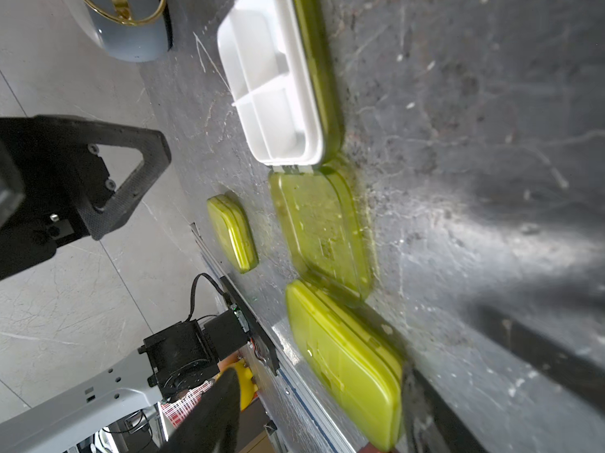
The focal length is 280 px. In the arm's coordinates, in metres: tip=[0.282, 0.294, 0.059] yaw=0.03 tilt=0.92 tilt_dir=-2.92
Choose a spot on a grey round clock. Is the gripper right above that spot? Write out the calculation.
Grey round clock: at (128, 20)
Going straight down, the gripper lands at: (420, 303)
Gap right in the image ≈ -0.251 m
Gap up in the image ≈ 0.093 m
Image right, in the arm's axes = (cos(yaw), sin(yaw)) = (cos(0.03), sin(0.03)) = (1.000, 0.030)
Image up, in the arm's axes = (-sin(yaw), cos(yaw)) = (-0.030, 1.000)
Move = gap right * image right + gap up * image up = -0.251 * (1.000, 0.030) + 0.093 * (-0.030, 1.000) = (-0.254, 0.085) m
Target = tip + move = (0.282, 0.294) + (-0.254, 0.085) = (0.028, 0.379) m
Length of the move = sqrt((-0.254)^2 + 0.085^2) = 0.268 m
Lined up (within 0.02 m)? 0.268 >= 0.02, so no
